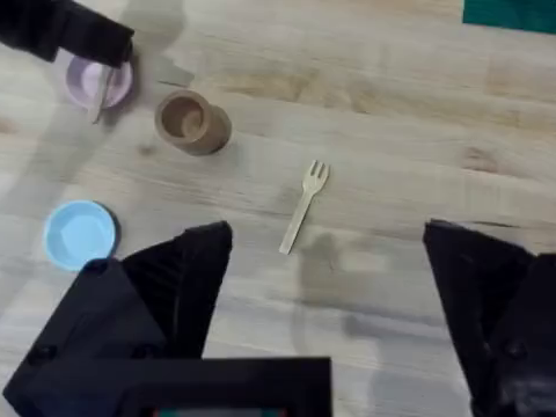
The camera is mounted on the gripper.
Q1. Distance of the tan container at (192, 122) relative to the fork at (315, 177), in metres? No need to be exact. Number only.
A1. 0.15

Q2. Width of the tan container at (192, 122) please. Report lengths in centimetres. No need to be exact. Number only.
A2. 6

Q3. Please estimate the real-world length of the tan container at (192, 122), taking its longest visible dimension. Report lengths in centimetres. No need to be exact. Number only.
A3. 8

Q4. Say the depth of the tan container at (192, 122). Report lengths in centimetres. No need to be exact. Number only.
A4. 47

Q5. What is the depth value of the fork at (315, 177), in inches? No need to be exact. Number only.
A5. 19

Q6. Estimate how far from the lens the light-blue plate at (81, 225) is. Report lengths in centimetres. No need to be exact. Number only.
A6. 48

